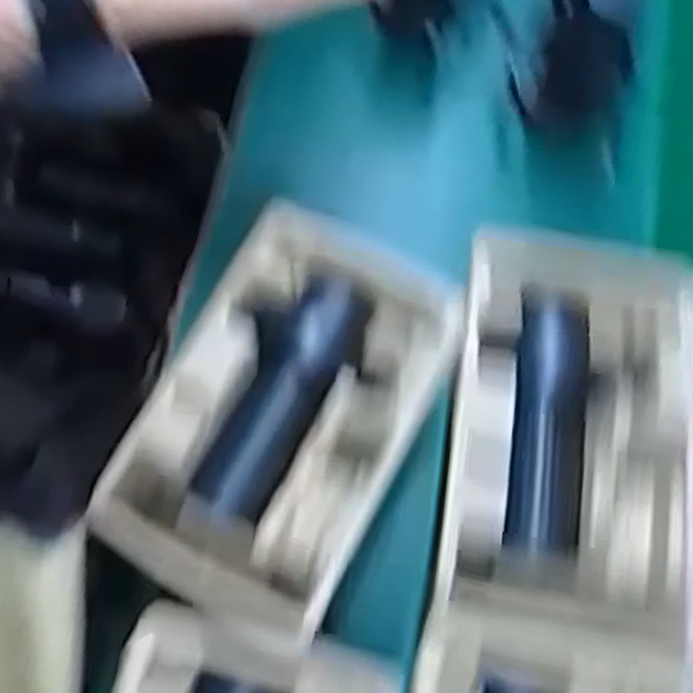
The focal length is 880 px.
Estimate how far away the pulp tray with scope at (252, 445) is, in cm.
55.3
